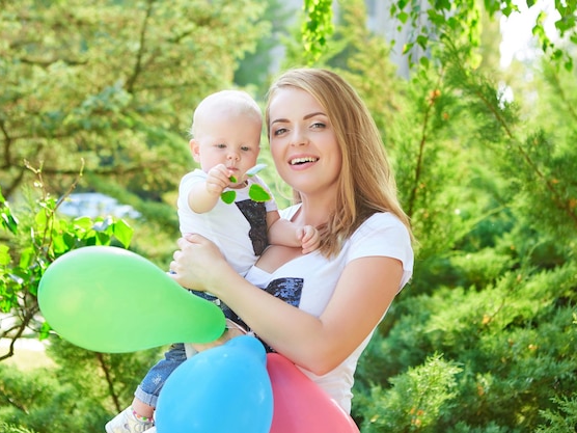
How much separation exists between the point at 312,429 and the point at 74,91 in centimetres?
493

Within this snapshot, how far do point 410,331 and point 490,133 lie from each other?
93 centimetres

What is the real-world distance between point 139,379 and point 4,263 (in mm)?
704

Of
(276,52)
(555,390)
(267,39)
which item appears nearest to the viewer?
(555,390)

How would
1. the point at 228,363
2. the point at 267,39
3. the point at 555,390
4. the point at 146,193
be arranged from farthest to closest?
the point at 267,39 > the point at 146,193 > the point at 555,390 > the point at 228,363

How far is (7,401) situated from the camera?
119 inches

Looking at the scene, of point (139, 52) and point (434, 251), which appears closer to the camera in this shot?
point (434, 251)

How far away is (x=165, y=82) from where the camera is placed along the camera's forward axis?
20.7 ft

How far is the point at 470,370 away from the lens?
2.90 meters

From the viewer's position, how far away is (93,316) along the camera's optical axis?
151 cm

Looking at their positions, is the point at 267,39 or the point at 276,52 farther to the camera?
the point at 276,52

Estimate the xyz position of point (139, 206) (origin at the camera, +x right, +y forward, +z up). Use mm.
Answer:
(-1029, 5225, 72)

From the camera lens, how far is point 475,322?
314 cm

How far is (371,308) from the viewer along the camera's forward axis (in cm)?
170

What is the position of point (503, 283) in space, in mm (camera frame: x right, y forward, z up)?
(928, 3261, -291)

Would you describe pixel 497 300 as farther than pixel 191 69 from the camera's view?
No

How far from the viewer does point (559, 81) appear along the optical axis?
13.0ft

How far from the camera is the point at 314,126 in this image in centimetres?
192

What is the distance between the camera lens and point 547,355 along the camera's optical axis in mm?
2810

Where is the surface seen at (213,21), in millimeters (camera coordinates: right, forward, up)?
(-632, 6351, 1638)

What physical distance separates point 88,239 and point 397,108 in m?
3.30

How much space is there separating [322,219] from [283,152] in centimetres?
22

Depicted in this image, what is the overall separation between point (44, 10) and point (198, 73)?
1396 mm
